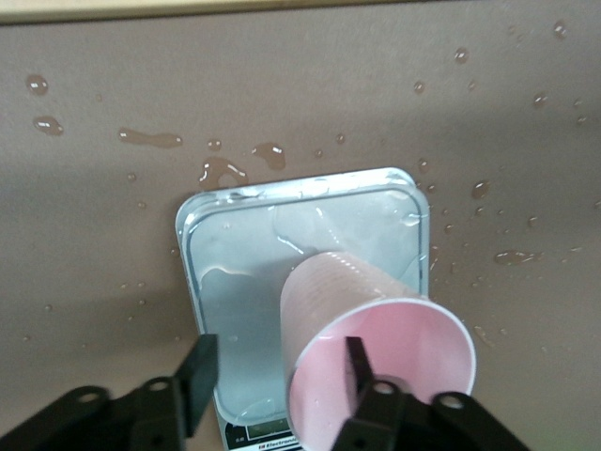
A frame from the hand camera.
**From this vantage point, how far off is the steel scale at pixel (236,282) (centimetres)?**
20.5 centimeters from the camera.

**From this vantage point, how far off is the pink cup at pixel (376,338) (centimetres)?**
That's 20.6 centimeters.

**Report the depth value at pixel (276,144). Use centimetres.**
About 22.5 centimeters from the camera.

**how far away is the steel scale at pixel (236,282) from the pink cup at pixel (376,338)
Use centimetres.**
Close to 8.5 centimeters.

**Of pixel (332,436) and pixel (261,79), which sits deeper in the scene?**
I'd go with pixel (261,79).

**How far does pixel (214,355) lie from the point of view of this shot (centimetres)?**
The camera is 15.6 centimeters from pixel (214,355).

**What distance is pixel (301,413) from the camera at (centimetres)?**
Approximately 14.2 centimeters.

